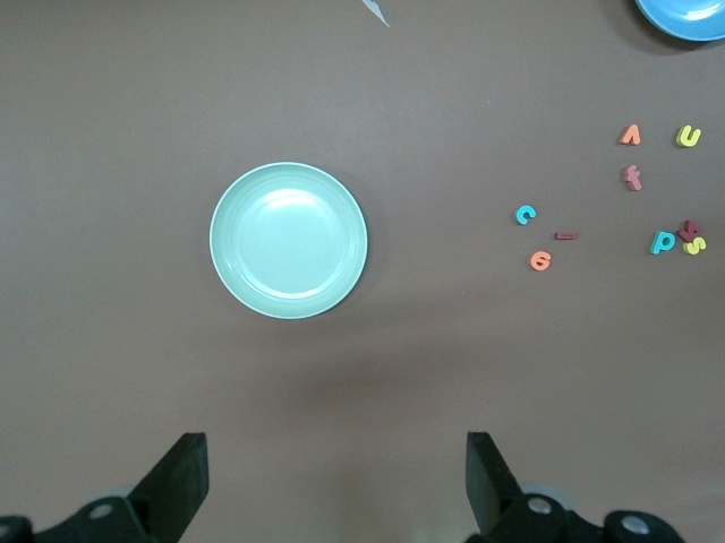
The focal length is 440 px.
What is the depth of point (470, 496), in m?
0.14
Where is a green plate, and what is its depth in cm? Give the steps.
Position in the image: (289, 240)
Edge pixels: (232, 184), (345, 297)
Span in the image = √((345 - 232)² + (297 - 184)²) = 160 px
Real span ≈ 19.9 cm
Distance = focal length · real span / span in the image = 440 · 19.9 / 160 = 54.7 cm
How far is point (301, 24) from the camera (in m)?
0.53
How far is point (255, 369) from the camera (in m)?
0.60
